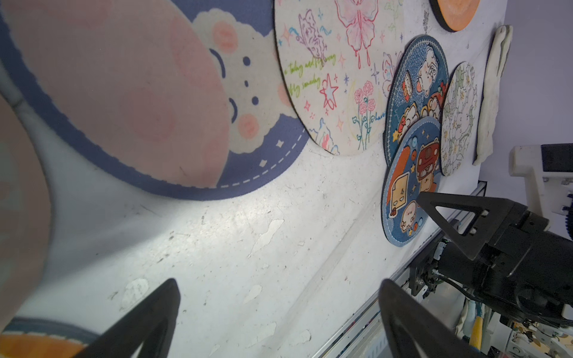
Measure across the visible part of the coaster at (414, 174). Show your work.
True size ≈ 18.1 cm
Edges: (390, 241), (435, 119)
Size in the image = √((435 - 390)² + (241 - 119)²) = 130 px
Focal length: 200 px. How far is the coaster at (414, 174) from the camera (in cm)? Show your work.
Depth = focal length × true size / size in the image = 200 × 18.1 / 130 = 27.8 cm
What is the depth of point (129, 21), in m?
0.094
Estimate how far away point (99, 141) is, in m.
0.096
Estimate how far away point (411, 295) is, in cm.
36.4
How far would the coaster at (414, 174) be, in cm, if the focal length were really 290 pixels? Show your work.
Depth = focal length × true size / size in the image = 290 × 18.1 / 130 = 40.4 cm
